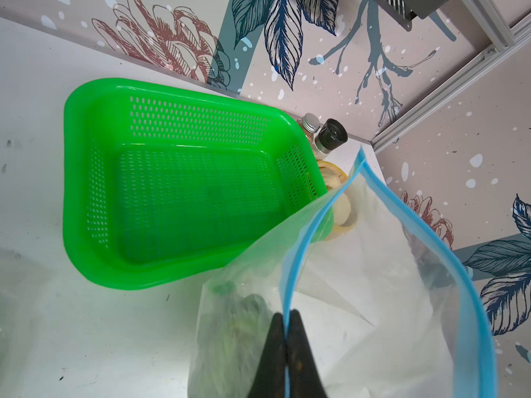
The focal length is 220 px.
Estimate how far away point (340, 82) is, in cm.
66.1
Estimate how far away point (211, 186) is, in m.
0.419
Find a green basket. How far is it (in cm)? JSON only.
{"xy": [189, 170], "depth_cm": 41.0}
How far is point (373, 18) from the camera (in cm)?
52.9
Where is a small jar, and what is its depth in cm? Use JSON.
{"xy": [331, 135], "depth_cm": 48.7}
